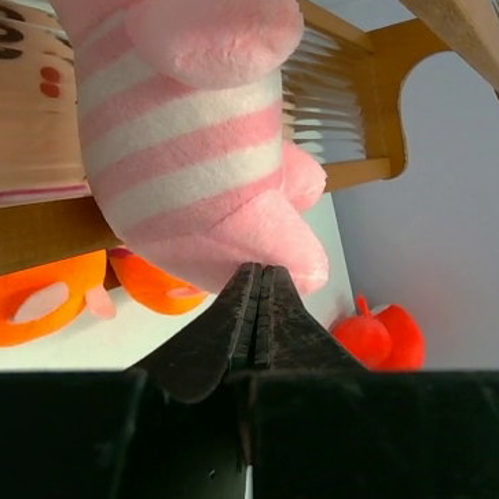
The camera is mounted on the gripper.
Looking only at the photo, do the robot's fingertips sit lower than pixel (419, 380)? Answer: No.
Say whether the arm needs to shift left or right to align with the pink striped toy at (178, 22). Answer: Left.
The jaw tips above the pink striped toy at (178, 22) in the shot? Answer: No.
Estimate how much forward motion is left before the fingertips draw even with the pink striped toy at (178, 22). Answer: Approximately 0.041 meters.
